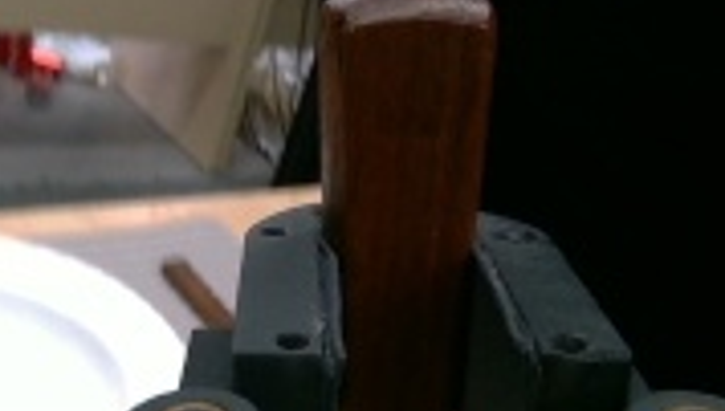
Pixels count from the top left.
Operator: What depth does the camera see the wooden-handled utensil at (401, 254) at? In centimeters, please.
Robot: 9.4 centimeters or so.
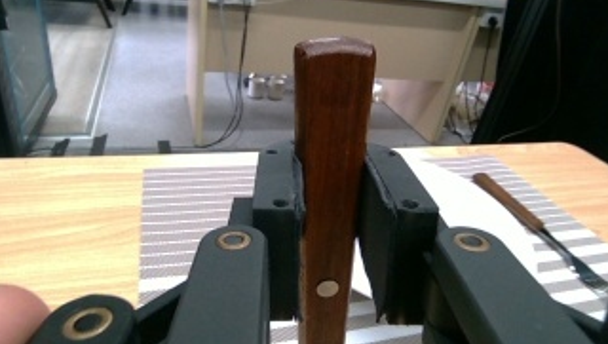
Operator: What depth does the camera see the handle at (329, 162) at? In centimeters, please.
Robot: 9.4 centimeters or so.
